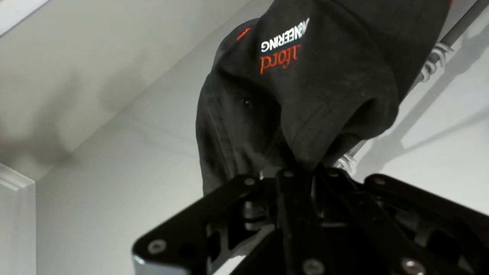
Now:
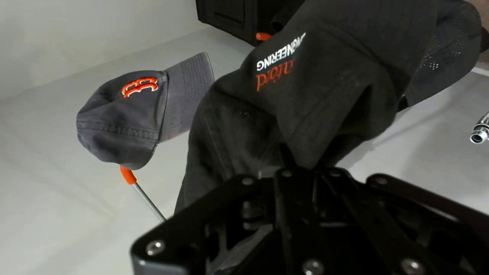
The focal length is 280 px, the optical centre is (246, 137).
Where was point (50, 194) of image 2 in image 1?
[189, 161]
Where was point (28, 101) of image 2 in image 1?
[147, 98]
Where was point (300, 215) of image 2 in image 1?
on the gripper
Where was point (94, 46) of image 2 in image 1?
[180, 37]
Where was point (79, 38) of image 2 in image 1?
[167, 34]
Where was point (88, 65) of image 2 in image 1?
[179, 55]
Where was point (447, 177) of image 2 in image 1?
out of view
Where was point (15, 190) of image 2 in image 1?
[164, 163]
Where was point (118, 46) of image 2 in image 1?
[197, 30]
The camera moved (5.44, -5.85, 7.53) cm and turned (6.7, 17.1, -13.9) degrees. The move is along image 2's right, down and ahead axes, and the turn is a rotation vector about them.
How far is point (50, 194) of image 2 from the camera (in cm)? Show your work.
Match in image 1: (189, 161)
Lens distortion: small
Corrected for the turn = (189, 161) rotated by (-6.7, -17.1, 13.9) degrees = (83, 172)
Disparity in x = 83 - 50 = 33 px
Pixels from centre = 83 - 246 = -163 px
Depth = (focal length · move right - pixels from centre · move ahead) / disparity = (280 · 5.44 - (-163) · 7.53) / 33 = (1523.2 - (-1227.39)) / 33 = 2750.59 / 33 = 83.4 cm
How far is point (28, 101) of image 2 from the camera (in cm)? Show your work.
Match in image 1: (147, 98)
Lens distortion: small
Corrected for the turn = (147, 98) rotated by (-6.7, -17.1, 13.9) degrees = (53, 90)
Disparity in x = 53 - 28 = 25 px
Pixels from centre = 53 - 246 = -193 px
Depth = (focal length · move right - pixels from centre · move ahead) / disparity = (280 · 5.44 - (-193) · 7.53) / 25 = (1523.2 - (-1453.29)) / 25 = 2976.49 / 25 = 119.1 cm
